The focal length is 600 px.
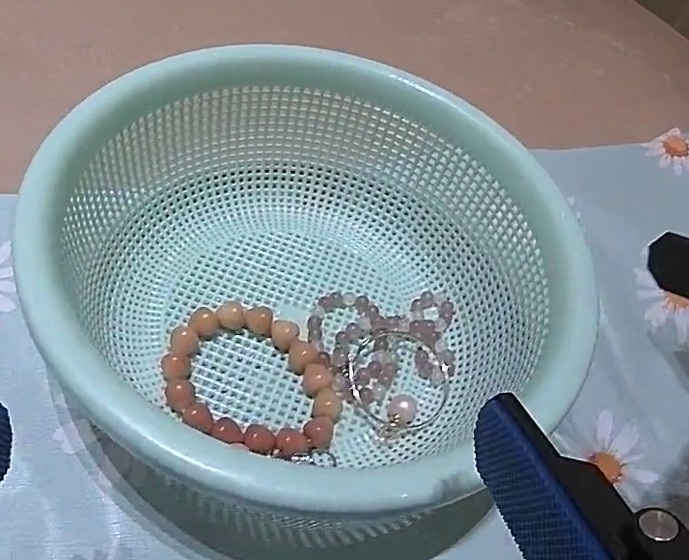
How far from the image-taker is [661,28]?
26.06 inches

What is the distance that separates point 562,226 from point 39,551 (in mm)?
229

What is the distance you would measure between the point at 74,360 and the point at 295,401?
10.9 cm

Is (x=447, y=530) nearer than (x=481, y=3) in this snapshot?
Yes

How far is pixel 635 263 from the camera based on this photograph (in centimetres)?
32.6

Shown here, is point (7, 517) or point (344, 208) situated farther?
point (344, 208)

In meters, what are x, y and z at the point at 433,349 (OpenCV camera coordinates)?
(0.041, 0.031, 0.265)

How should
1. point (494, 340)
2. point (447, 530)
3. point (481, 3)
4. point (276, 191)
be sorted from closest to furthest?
point (447, 530)
point (494, 340)
point (276, 191)
point (481, 3)

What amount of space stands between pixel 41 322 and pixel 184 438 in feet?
0.17

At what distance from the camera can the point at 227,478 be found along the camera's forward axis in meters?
0.14

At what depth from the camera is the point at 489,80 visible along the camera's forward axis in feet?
1.41

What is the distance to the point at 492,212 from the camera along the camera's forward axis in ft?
0.86

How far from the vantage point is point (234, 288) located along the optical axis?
26.4 cm

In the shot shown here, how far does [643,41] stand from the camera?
1.944 feet

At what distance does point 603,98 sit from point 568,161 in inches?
5.02

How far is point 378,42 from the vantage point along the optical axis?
43.6 cm

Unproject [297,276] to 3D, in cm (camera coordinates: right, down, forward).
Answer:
(-2.2, -0.2, 27.6)

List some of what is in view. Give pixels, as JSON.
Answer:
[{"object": "pale bead bracelet", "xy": [373, 378]}, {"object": "orange bead bracelet", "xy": [242, 370]}, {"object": "mint-green mesh basket", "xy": [49, 225]}]
